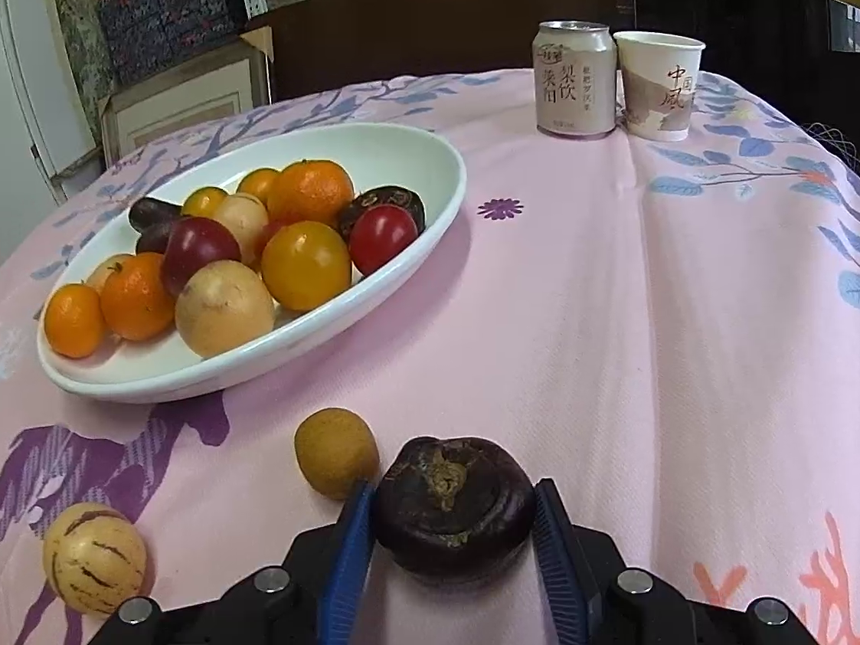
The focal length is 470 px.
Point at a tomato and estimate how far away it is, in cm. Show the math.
Pixel: (382, 231)
Opposite edges: (350, 255), (408, 213)
Apparent size = sqrt((408 - 350)**2 + (255 - 213)**2) = 72 px
Actual size ~ 2.9 cm
Depth = focal length * actual size / apparent size = 470 * 2.9 / 72 = 18.9 cm
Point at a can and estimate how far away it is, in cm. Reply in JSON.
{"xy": [573, 55], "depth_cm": 27.5}
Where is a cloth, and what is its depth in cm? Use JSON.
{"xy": [748, 384], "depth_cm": 14.2}
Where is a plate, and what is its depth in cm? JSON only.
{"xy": [382, 162], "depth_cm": 27.5}
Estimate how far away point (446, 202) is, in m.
0.20
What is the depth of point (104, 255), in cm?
24.7
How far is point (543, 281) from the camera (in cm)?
20.6
